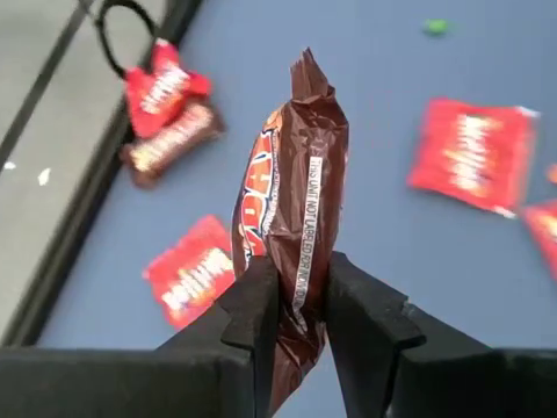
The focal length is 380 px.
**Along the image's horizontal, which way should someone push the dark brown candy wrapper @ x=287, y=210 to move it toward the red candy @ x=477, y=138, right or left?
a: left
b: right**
b

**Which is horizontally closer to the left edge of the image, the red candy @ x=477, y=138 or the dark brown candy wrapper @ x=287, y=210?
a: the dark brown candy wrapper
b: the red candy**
a

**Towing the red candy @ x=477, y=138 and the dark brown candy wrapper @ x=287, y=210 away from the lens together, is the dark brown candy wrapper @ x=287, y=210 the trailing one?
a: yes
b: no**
a

